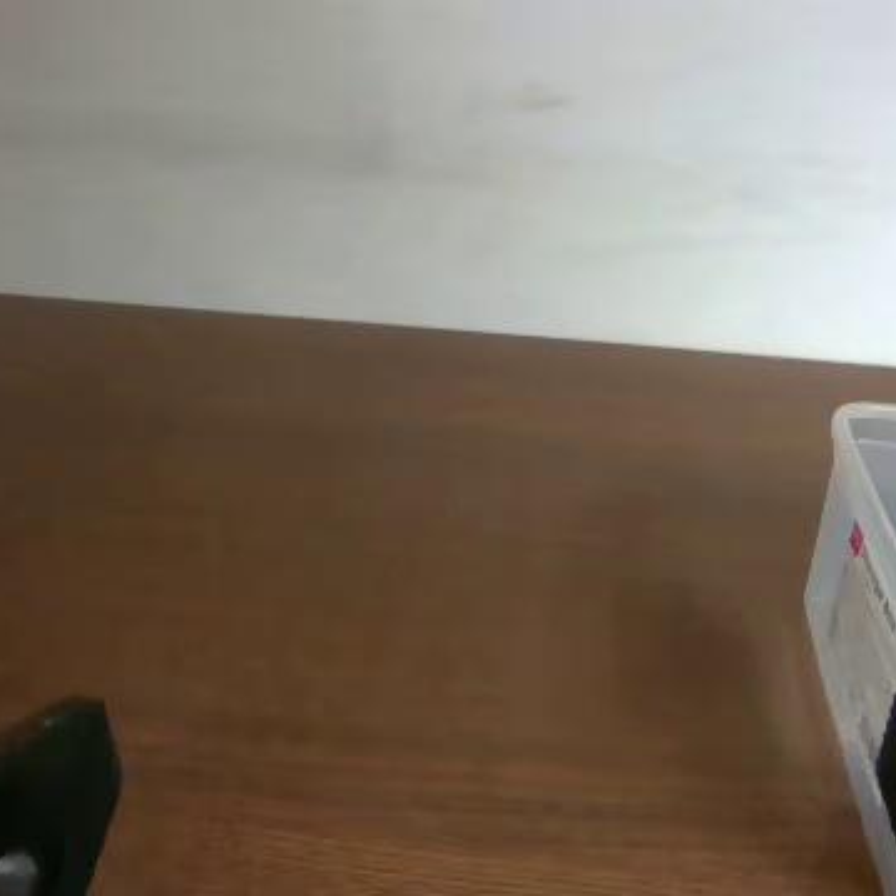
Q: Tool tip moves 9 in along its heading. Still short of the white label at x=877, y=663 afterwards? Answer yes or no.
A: no
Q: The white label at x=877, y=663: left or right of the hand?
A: The white label at x=877, y=663 is positioned to the gripper's right.
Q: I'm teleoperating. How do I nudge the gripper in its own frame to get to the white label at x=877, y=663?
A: Measured from the fingertips in the end effector's frame, the white label at x=877, y=663 lies 5.1 in right, 4.6 in down and 5.8 in forward.
